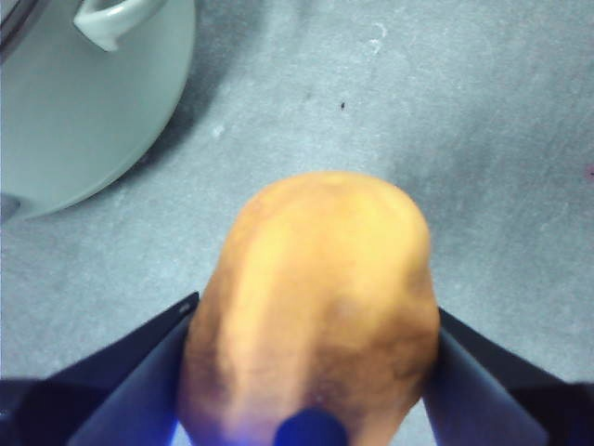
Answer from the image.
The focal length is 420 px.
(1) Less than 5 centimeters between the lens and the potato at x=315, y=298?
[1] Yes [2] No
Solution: 2
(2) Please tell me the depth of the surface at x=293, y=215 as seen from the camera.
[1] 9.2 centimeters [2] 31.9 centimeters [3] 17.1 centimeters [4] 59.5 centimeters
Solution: 1
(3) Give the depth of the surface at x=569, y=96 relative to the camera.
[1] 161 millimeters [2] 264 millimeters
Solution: 2
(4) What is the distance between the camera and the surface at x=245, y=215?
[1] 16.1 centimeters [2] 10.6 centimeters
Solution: 2
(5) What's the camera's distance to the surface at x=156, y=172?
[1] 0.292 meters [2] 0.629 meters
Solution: 1
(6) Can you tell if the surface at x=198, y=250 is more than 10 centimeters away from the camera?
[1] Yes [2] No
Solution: 1
